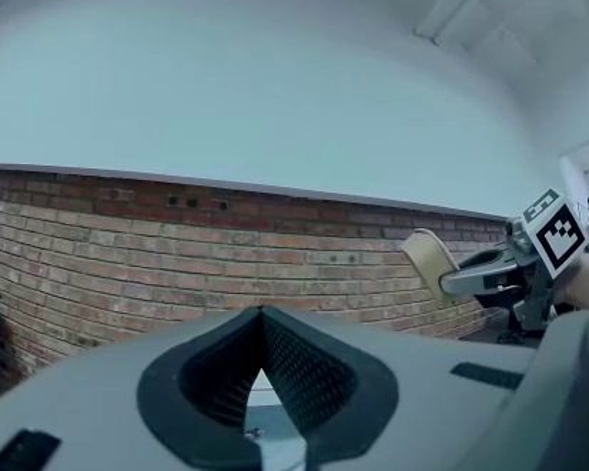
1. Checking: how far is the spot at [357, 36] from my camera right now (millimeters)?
The camera is 954 mm from the spot at [357, 36].
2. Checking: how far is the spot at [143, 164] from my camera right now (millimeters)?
The camera is 569 mm from the spot at [143, 164].
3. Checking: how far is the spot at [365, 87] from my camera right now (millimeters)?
The camera is 900 mm from the spot at [365, 87].
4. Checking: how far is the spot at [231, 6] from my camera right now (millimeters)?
The camera is 727 mm from the spot at [231, 6].
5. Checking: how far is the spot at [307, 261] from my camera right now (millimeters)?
The camera is 851 mm from the spot at [307, 261].
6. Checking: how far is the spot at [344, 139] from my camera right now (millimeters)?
The camera is 816 mm from the spot at [344, 139].
